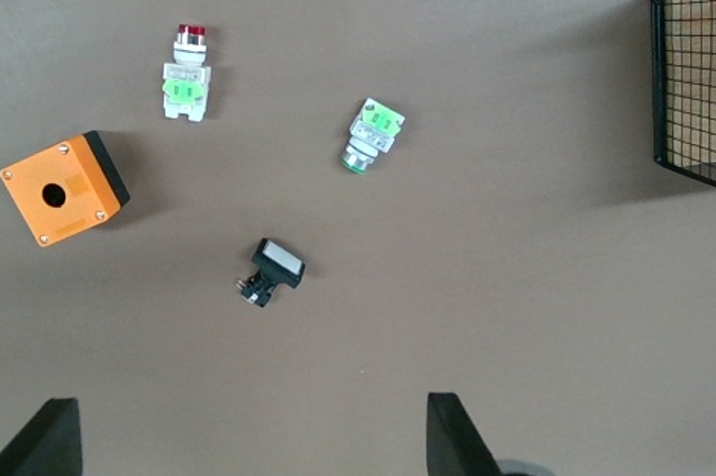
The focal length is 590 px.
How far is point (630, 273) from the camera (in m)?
0.567
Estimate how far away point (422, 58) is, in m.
0.525
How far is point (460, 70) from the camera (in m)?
0.526
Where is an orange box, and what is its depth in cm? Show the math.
Pixel: (65, 188)
Opposite edges: (21, 211), (112, 166)
Size in the image = √((112 − 21)² + (211 − 166)²) = 102 px
Actual size ≈ 8.8 cm
Distance = focal length × actual size / size in the image = 590 × 8.8 / 102 = 50.9 cm
